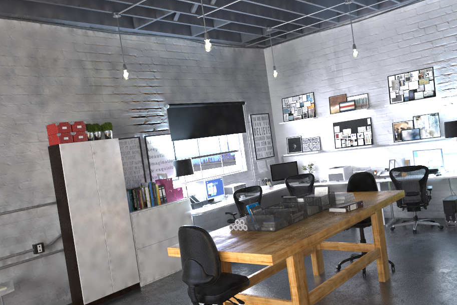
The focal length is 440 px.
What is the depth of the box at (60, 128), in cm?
551.4
